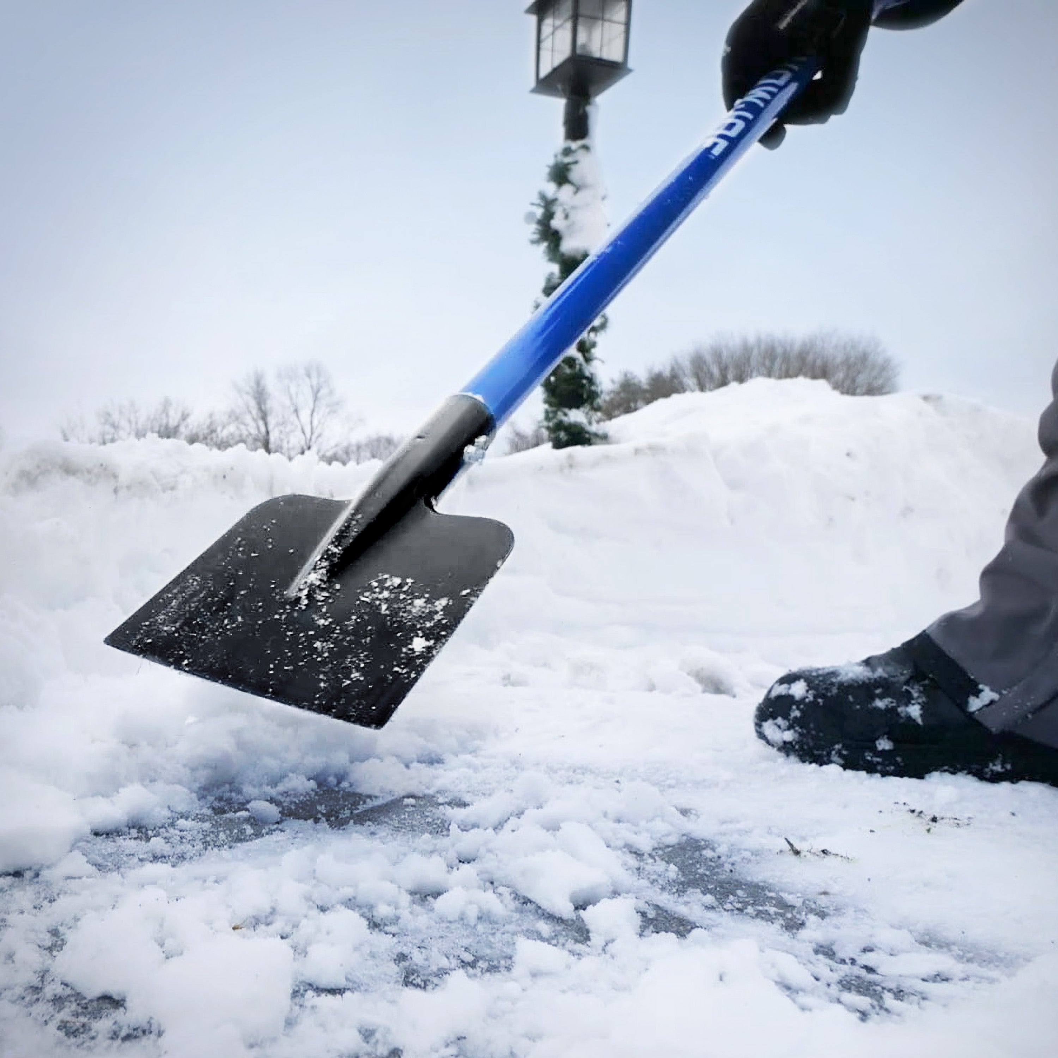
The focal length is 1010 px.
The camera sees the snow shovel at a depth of 751 mm.
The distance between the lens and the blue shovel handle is 867 mm.
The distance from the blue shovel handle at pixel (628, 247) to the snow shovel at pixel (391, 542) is 336 mm.
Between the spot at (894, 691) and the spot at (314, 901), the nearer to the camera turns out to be the spot at (314, 901).
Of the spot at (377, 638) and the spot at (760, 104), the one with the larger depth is the spot at (760, 104).
